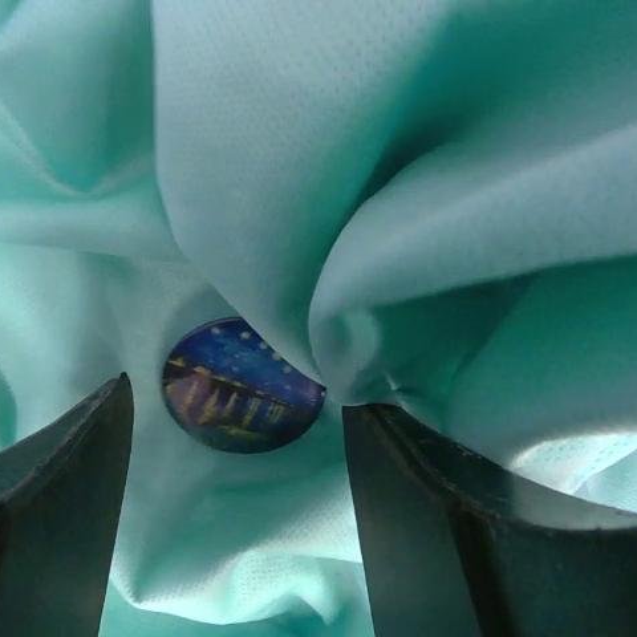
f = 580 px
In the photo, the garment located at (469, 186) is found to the right of the gripper.
